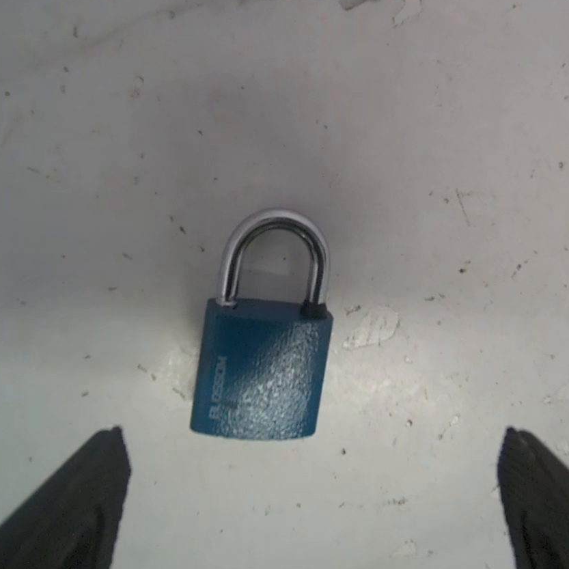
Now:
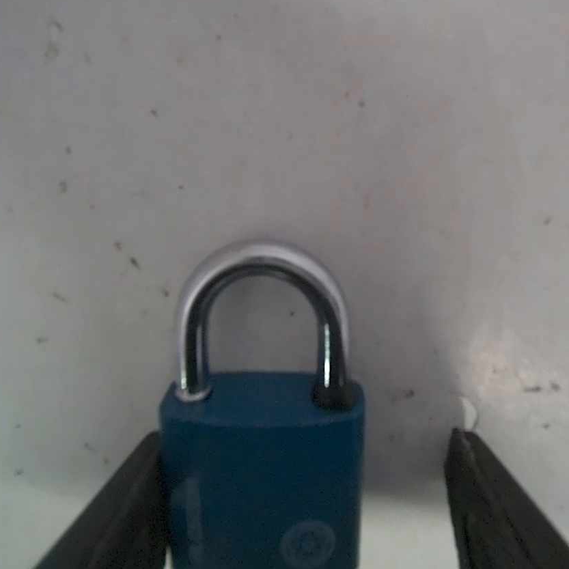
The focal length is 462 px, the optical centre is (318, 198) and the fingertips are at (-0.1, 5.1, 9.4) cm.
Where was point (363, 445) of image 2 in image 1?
[329, 344]
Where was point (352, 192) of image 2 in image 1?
[322, 180]
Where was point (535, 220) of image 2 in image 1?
[424, 194]
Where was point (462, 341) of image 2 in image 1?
[387, 270]
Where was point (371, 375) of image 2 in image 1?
[334, 298]
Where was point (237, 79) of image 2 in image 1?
[253, 112]
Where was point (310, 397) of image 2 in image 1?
[299, 311]
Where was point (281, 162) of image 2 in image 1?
[280, 162]
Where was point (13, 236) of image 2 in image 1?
[98, 213]
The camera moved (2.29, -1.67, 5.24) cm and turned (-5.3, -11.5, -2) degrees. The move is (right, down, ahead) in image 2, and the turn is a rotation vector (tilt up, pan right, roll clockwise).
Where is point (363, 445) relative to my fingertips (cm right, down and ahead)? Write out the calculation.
In image 1: (329, 344)
Lens distortion: small
Without the rotation = (329, 344) rotated by (5.3, 11.5, 2) degrees = (418, 303)
Shift in y = 303 - 445 = -142 px
Pixels from centre = 303 - 198 = 105 px
Depth = (focal length · move down - pixels from centre · move ahead) / shift = (462 · (-1.67) - 105 · 5.24) / (-142) = (-771.54 - 550.2) / (-142) = -1321.74 / (-142) = 9.3 cm
Right of the camera ≈ 0.9 cm
Down from the camera ≈ 4.7 cm
From the fingertips = (right, down, depth) - fingertips = (0.9, 4.7, 9.3) - (-0.1, 5.1, 9.4) = (1.0, -0.4, -0.1) cm
Would the fingertips close on that exact spot? yes
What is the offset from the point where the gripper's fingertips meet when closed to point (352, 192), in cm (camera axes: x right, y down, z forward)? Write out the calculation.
In image 1: (322, 180)
Lens distortion: small
Without the rotation = (322, 180) rotated by (5.3, 11.5, 2) degrees = (418, 138)
Shift in x = 418 - 352 = 66 px
Pixels from centre = 418 - 318 = 100 px
Depth = (focal length · move right - pixels from centre · move ahead) / shift = (462 · 2.29 - 100 · 5.24) / 66 = (1057.98 - 524) / 66 = 533.98 / 66 = 8.1 cm
Right of the camera = (x - centre x) · depth / focal length = (352 - 318) · 8.1 / 462 = 0.6 cm
Down from the camera = (y - centre y) · depth / focal length = (192 - 198) · 8.1 / 462 = -0.1 cm
From the fingertips = (right, down, depth) - fingertips = (0.6, -0.1, 8.1) - (-0.1, 5.1, 9.4) = (0.7, -5.2, -1.3) cm
Would the fingertips close on that exact spot? no
